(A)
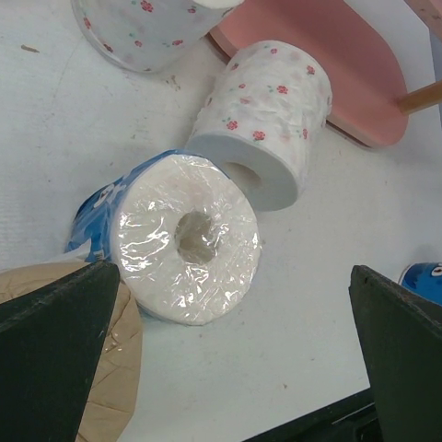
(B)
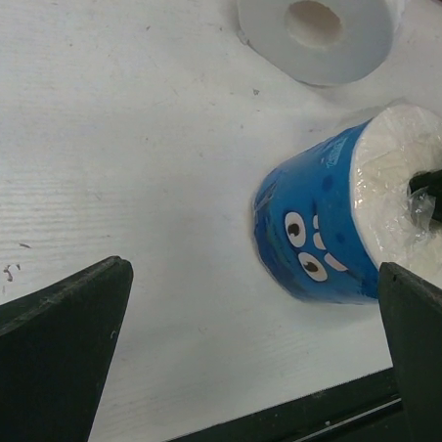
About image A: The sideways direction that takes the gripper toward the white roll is left.
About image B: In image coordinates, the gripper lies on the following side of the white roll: left.
